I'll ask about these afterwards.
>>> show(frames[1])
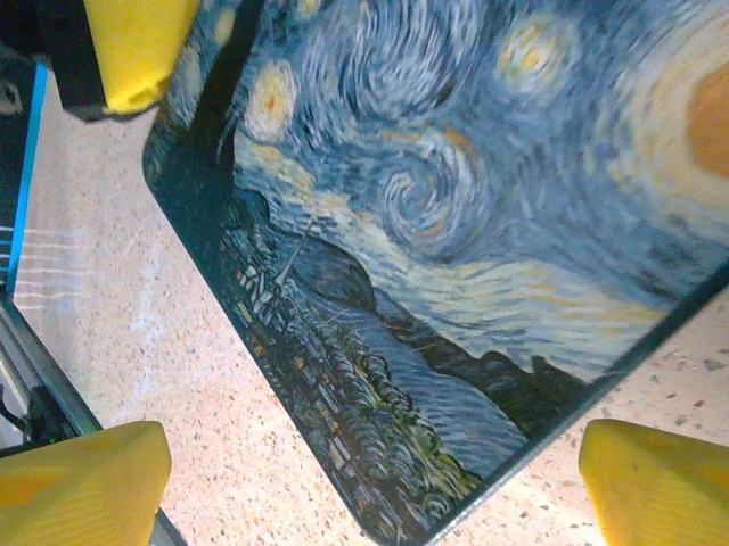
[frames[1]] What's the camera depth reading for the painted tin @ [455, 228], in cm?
About 9.2 cm from the camera.
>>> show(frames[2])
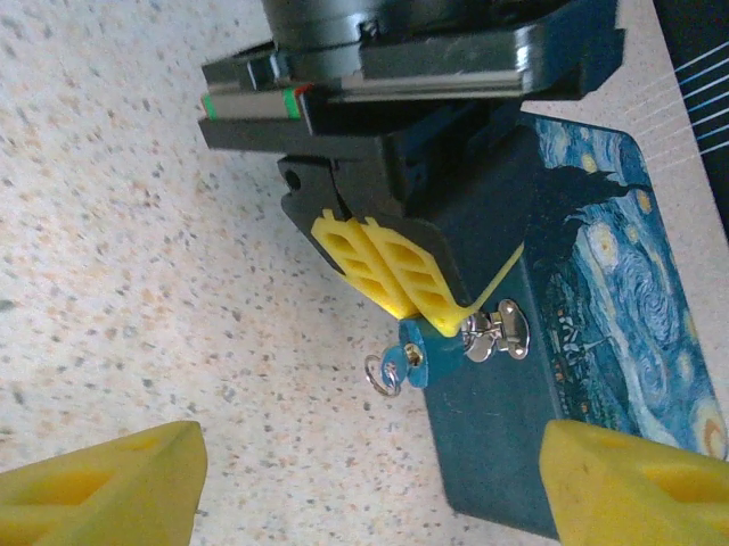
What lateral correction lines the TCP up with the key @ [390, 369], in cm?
Looks like 0.7 cm right.
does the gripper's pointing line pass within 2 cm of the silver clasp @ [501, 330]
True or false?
False
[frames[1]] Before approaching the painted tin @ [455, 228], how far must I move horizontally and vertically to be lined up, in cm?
Slide 1.7 cm right and 4.1 cm up.
